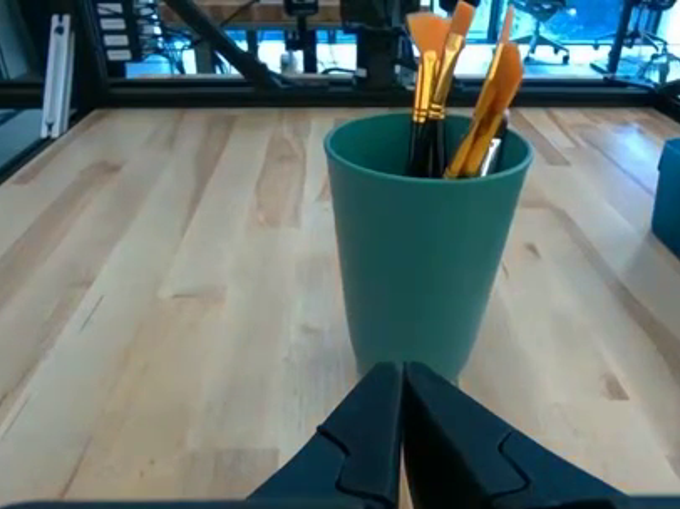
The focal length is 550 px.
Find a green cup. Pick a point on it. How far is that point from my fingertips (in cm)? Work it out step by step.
Where the fingertips would meet: at (412, 390), depth ≈ 10.9 cm
Green cup: at (422, 226), depth ≈ 20.4 cm
Ahead = object depth - fingertip depth = 20.4 - 10.9 = 9.5 cm
Right of the fingertips ≈ 1.3 cm
Down from the fingertips ≈ -4.5 cm
Distance = √(ahead² + right² + down²) = √(9.5² + 1.3² + (-4.5)²) = 10.6 cm
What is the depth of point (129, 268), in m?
0.370
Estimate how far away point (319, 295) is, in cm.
34.9
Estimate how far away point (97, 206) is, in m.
0.449
